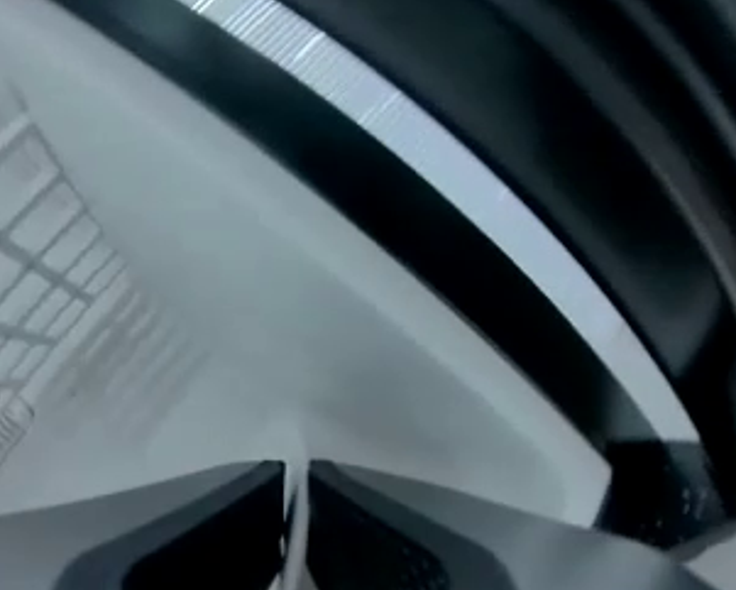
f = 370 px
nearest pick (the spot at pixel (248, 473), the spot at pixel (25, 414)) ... the spot at pixel (248, 473)
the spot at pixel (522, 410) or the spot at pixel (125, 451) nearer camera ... the spot at pixel (522, 410)
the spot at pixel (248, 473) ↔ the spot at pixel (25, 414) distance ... 0.209 m
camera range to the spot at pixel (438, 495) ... 0.086 m
